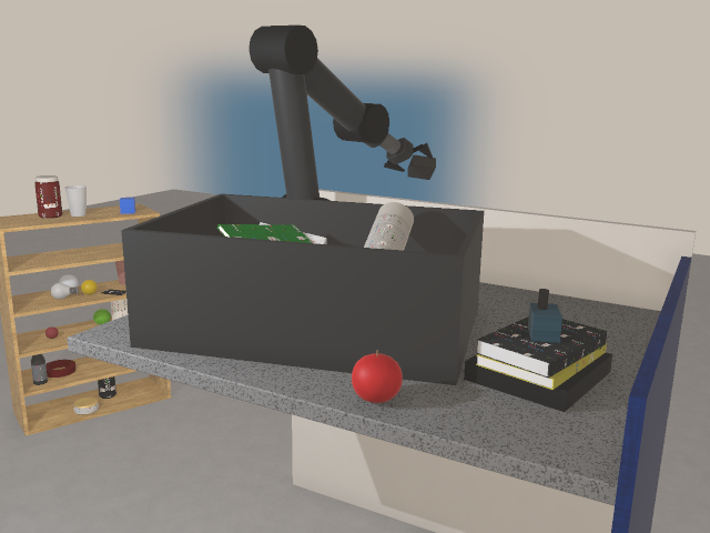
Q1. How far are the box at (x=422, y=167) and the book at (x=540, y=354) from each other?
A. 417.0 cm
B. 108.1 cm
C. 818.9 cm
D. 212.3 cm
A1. B

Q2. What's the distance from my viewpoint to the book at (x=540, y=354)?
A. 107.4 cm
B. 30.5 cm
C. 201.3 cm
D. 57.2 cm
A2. A

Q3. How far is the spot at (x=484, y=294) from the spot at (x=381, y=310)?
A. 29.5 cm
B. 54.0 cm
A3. B

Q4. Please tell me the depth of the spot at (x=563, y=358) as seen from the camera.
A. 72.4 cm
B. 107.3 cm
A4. B

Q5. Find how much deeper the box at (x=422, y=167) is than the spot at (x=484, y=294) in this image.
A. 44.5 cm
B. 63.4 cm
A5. A

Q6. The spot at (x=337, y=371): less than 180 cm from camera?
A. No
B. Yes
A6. B

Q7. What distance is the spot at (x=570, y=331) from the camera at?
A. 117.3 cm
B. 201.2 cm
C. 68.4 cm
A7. A

